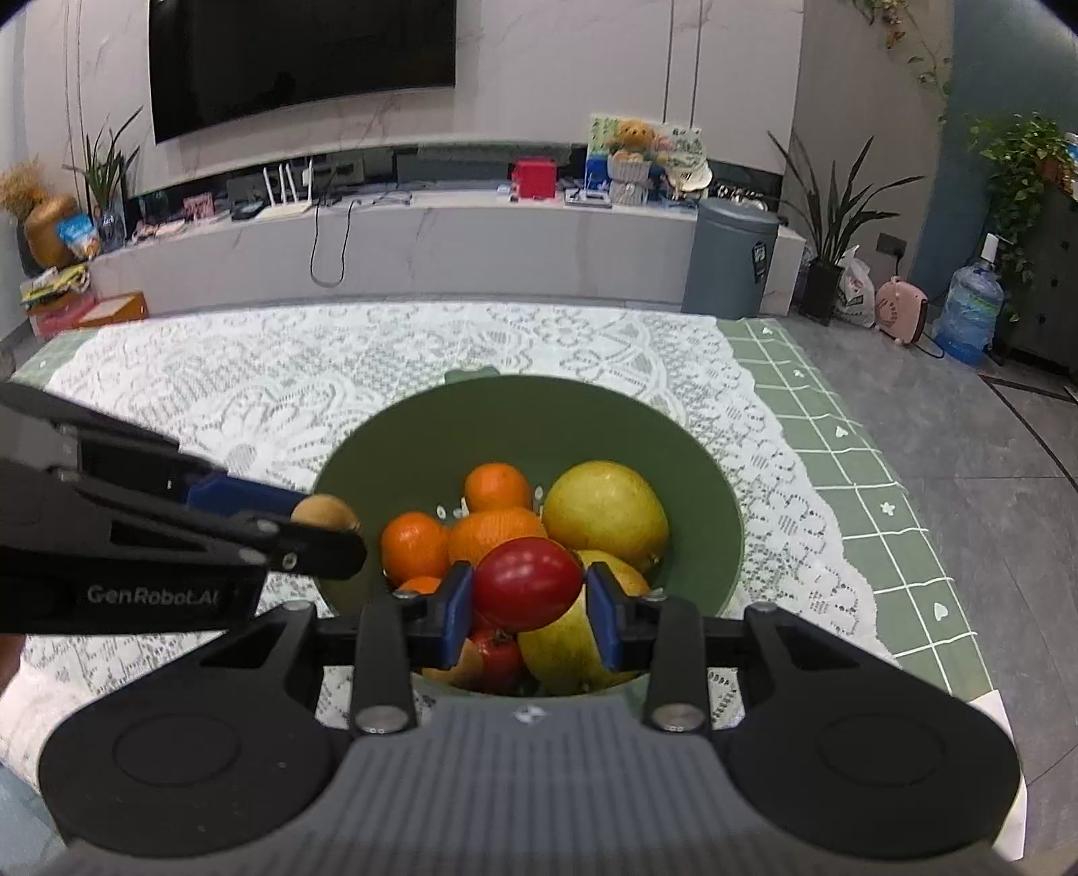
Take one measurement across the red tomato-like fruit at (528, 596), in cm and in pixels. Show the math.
True span ≈ 2.7 cm
Opposite edges: (528, 537), (528, 631)
Span in pixels = 631 − 537 = 94 px
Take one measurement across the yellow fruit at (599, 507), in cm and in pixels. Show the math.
True span ≈ 6.6 cm
Opposite edges: (549, 491), (668, 530)
Span in pixels = √((668 − 549)² + (530 − 491)²) = 125 px
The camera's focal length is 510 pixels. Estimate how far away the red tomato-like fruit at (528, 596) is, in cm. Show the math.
Depth = focal length × true span ÷ span in pixels = 510 × 2.7 ÷ 94 = 14.6 cm
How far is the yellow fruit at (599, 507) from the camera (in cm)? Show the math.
Depth = focal length × true span ÷ span in pixels = 510 × 6.6 ÷ 125 = 26.9 cm
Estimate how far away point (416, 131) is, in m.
1.47
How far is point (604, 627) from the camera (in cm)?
10.6
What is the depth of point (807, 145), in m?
1.41
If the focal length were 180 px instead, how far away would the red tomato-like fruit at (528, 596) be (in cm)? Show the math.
Depth = focal length × true span ÷ span in pixels = 180 × 2.7 ÷ 94 = 5.2 cm
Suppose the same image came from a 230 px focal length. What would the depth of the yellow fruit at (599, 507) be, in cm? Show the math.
Depth = focal length × true span ÷ span in pixels = 230 × 6.6 ÷ 125 = 12.1 cm
